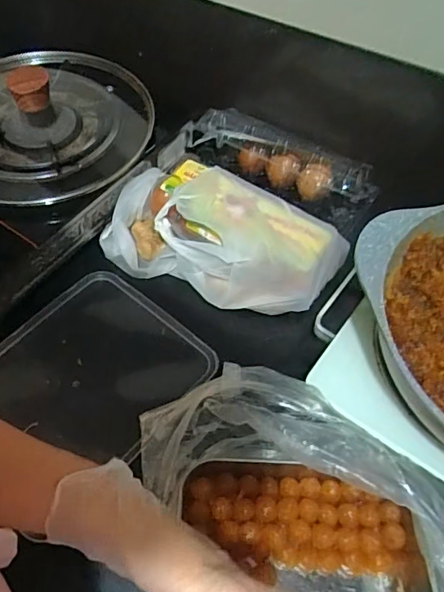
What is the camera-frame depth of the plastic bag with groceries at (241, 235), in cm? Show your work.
Opposite edges: (120, 192), (323, 289)
Actual span parallel to the image plane ~ 26.4 cm
Span in pixels = sqrt((323 - 120)**2 + (289 - 192)**2) = 225 px
Focal length ~ 500 px
Distance = focal length * actual span / span in pixels = 500 * 26.4 / 225 = 58.7 cm
